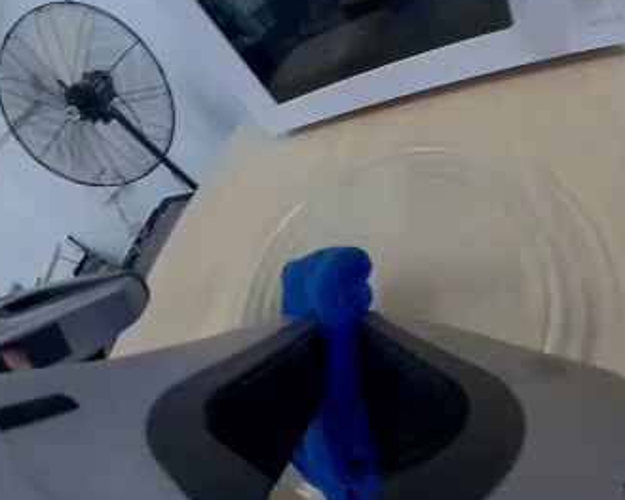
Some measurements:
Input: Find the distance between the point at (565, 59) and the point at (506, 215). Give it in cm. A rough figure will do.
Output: about 19 cm
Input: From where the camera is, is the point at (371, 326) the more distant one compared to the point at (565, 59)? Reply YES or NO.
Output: NO
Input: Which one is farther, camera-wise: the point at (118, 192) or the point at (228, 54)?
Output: the point at (118, 192)
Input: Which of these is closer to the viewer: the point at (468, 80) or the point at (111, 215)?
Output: the point at (468, 80)
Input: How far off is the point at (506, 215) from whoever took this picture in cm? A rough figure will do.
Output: about 16 cm
